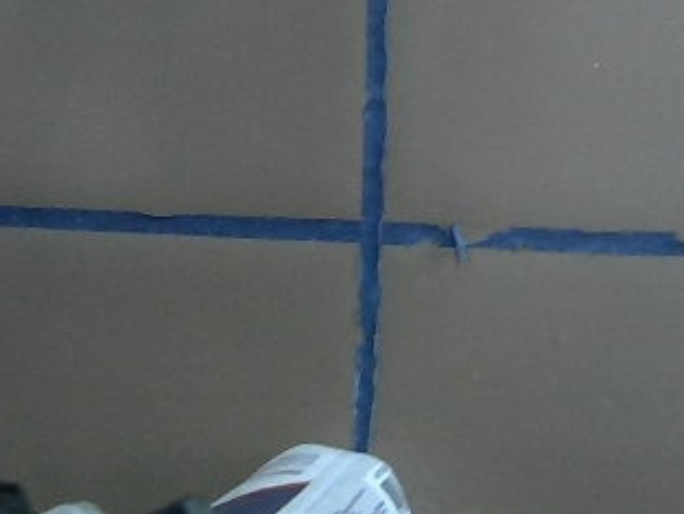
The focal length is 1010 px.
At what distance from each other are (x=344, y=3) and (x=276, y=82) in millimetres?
46

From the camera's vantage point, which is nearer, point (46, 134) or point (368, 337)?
point (368, 337)

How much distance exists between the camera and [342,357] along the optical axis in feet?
1.43

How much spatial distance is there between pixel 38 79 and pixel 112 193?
0.07 metres

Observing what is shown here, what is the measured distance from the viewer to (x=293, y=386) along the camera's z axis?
43.9cm

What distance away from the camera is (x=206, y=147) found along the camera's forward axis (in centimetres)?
44.9

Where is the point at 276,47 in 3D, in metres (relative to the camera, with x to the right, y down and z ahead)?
(-0.029, -0.093, 0.444)

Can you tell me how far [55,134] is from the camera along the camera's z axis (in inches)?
18.25

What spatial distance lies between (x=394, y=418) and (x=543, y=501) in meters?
0.07

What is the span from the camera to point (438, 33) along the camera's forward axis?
0.43m

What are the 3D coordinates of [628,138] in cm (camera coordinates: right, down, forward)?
(11.8, -4.9, 41.4)

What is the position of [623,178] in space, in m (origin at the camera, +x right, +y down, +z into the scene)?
(0.116, -0.032, 0.414)

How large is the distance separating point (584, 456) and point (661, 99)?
14.8 centimetres

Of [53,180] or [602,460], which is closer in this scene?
[602,460]

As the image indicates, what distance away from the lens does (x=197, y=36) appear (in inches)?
17.76

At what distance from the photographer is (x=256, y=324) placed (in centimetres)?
44.3

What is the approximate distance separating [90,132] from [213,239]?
0.08 m

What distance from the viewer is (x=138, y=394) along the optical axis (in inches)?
17.81

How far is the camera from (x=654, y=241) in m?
0.41

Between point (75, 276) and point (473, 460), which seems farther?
point (75, 276)

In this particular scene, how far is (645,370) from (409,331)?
0.10 meters
